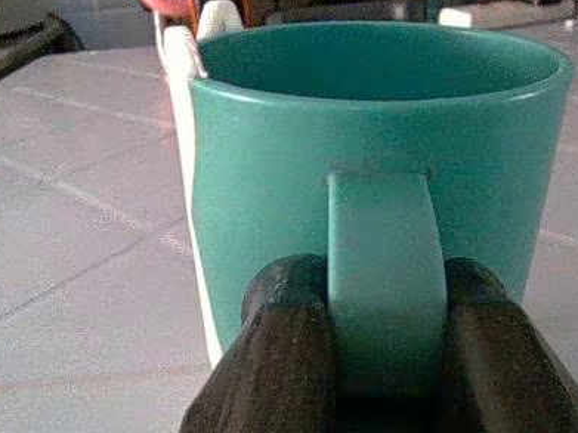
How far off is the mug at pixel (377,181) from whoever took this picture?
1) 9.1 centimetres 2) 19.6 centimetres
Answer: 1) 9.1 centimetres
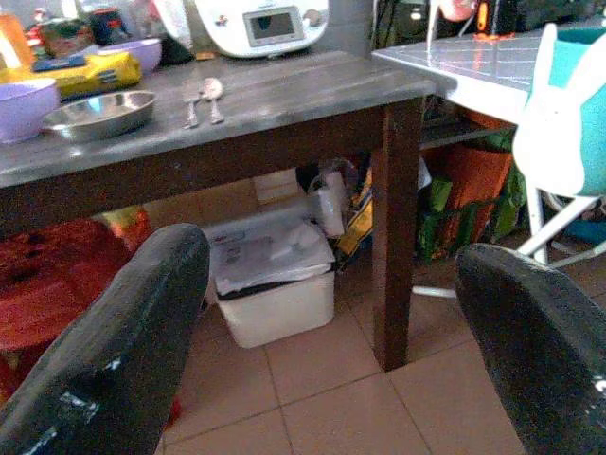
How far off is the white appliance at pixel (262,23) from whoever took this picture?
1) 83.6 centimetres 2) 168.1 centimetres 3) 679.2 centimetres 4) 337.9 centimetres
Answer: 1) 83.6 centimetres
